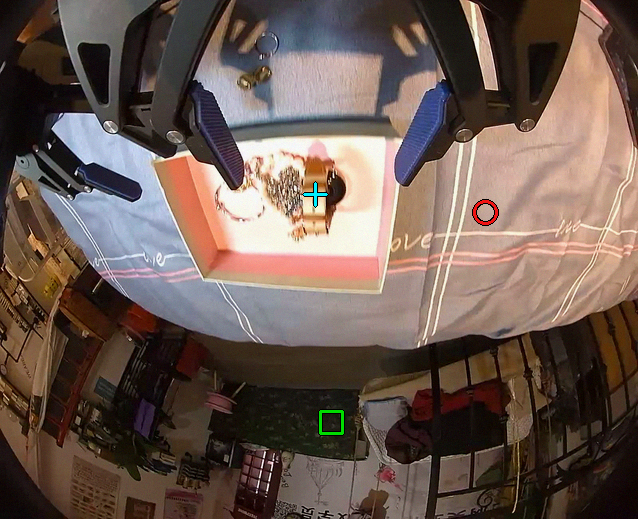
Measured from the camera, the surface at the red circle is 8.5 in away.
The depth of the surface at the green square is 75.1 in.
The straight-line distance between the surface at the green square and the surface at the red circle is 94.0 in.
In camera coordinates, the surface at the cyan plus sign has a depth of 6.7 in.
